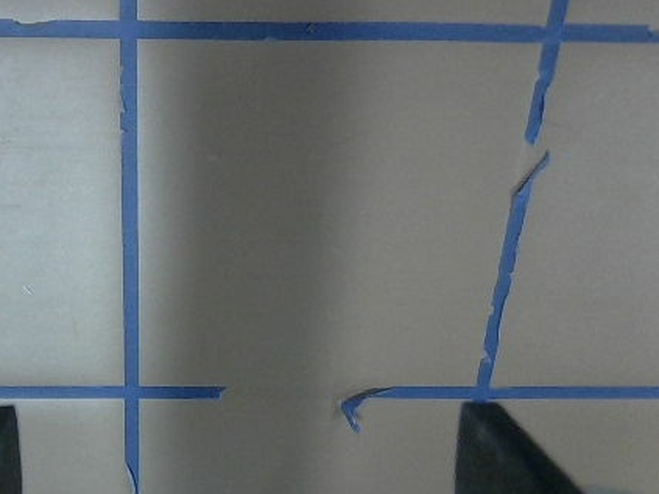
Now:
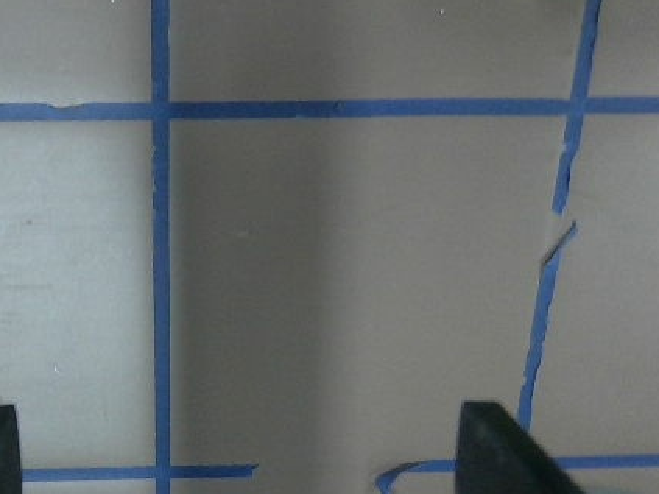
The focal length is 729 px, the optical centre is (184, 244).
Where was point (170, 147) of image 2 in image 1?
[138, 66]
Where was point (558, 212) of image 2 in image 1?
[531, 142]
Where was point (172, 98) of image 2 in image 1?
[140, 17]
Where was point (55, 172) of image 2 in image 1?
[22, 90]
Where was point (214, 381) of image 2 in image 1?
[182, 304]
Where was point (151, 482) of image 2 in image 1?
[121, 401]
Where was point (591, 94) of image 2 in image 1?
[567, 21]
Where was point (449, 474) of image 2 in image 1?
[413, 402]
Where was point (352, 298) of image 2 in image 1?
[320, 225]
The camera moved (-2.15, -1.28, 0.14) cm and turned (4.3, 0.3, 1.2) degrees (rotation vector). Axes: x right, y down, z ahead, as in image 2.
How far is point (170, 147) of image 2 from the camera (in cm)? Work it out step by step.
Match in image 1: (138, 66)
Lens distortion: small
Without the rotation = (138, 66) rotated by (-4.3, -0.3, -1.2) degrees = (132, 124)
Shift in x = 132 - 170 = -38 px
Pixels from centre = 132 - 184 = -52 px
Depth = (focal length * move right - pixels from centre * move ahead) / shift = (729 * (-2.15) - (-52) * 0.14) / (-38) = (-1567.35 - (-7.28)) / (-38) = -1560.07 / (-38) = 41.1 cm
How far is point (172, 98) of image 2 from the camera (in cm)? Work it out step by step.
Match in image 1: (140, 17)
Lens distortion: small
Without the rotation = (140, 17) rotated by (-4.3, -0.3, -1.2) degrees = (133, 77)
Shift in x = 133 - 172 = -39 px
Pixels from centre = 133 - 184 = -51 px
Depth = (focal length * move right - pixels from centre * move ahead) / shift = (729 * (-2.15) - (-51) * 0.14) / (-39) = (-1567.35 - (-7.14)) / (-39) = -1560.21 / (-39) = 40.0 cm
